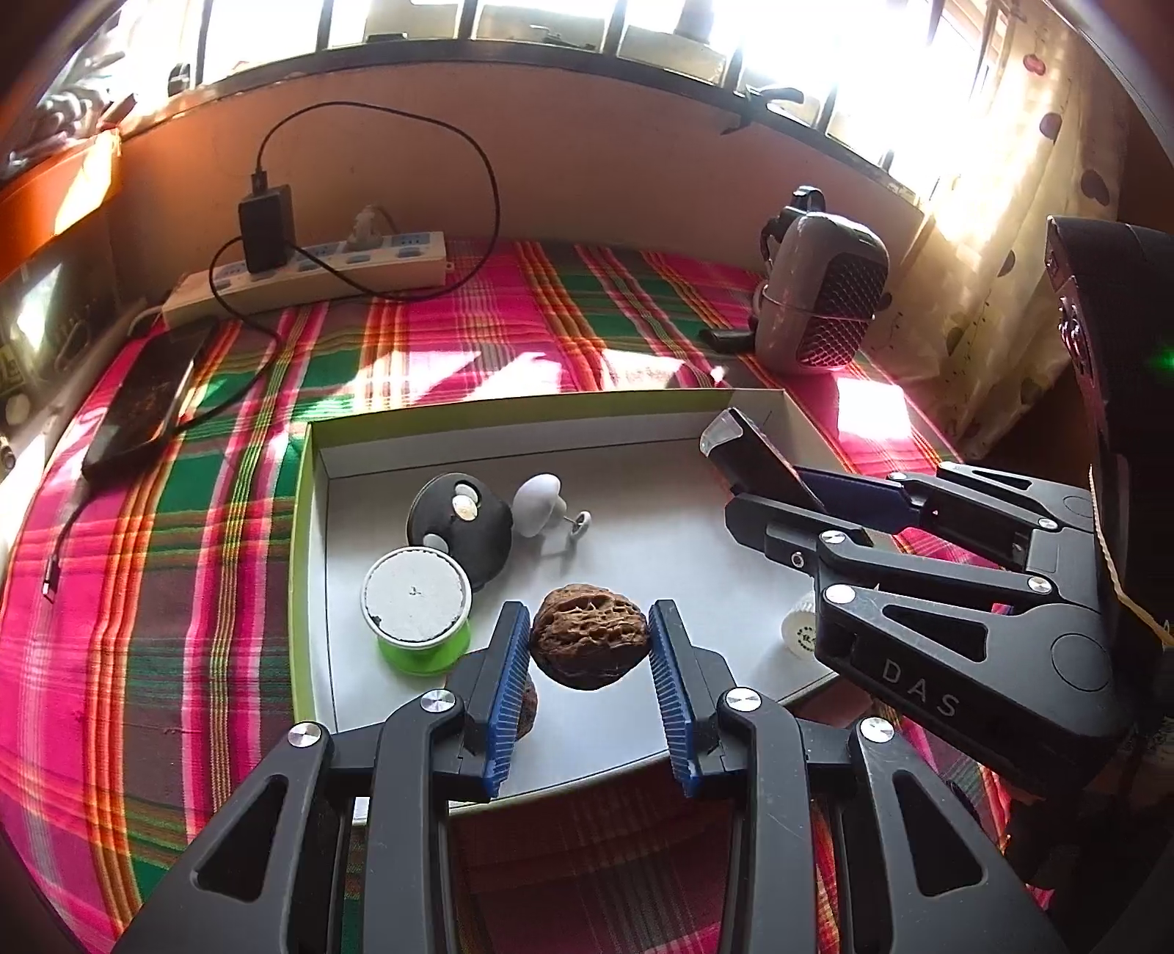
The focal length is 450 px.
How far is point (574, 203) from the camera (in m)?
0.400
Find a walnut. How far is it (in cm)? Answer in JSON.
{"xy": [588, 634], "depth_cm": 10.4}
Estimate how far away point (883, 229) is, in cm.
47.4
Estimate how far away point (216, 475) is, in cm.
16.9
